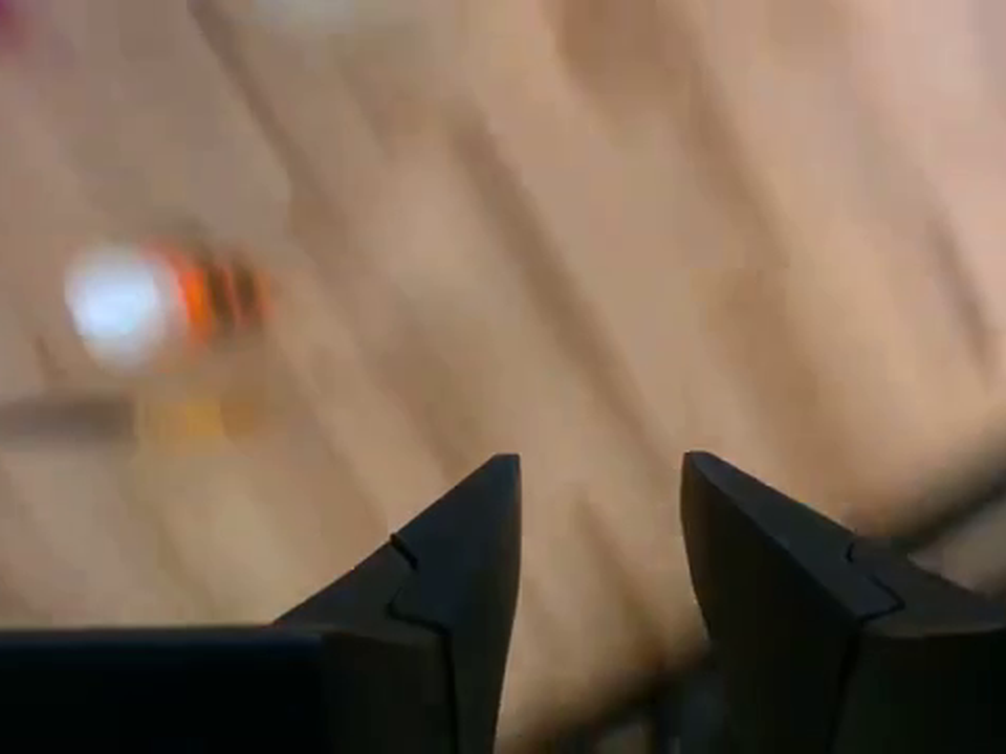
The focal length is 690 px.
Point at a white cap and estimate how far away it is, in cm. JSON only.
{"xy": [124, 302], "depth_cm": 20.9}
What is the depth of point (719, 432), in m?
0.330
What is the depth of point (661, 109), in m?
0.314
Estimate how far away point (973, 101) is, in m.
0.324
